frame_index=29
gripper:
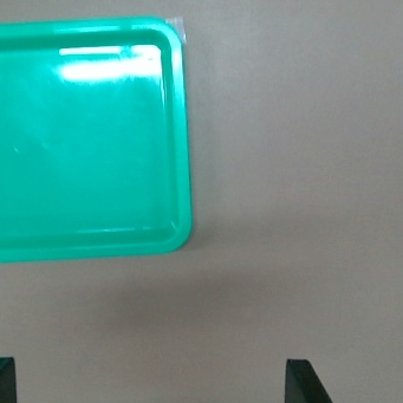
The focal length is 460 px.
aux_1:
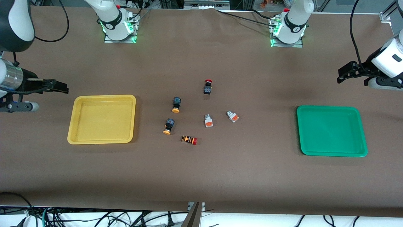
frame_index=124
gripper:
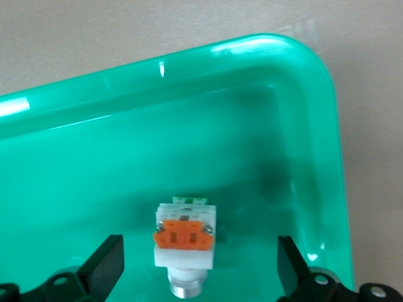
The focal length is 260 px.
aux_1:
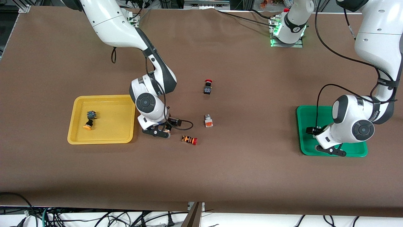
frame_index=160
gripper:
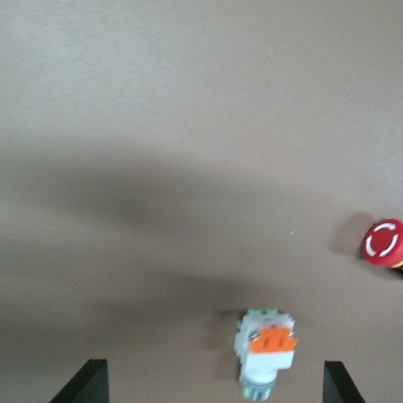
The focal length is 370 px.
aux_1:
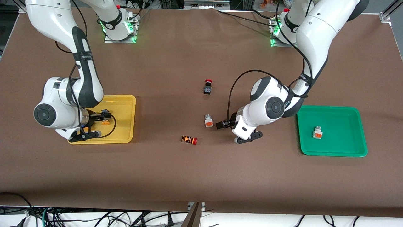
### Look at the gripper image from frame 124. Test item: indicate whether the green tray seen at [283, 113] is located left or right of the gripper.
right

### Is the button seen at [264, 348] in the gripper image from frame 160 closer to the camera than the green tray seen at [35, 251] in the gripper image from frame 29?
yes

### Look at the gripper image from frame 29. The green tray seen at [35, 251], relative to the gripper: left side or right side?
left

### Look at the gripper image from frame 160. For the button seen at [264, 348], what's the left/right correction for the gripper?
2.8 centimetres right

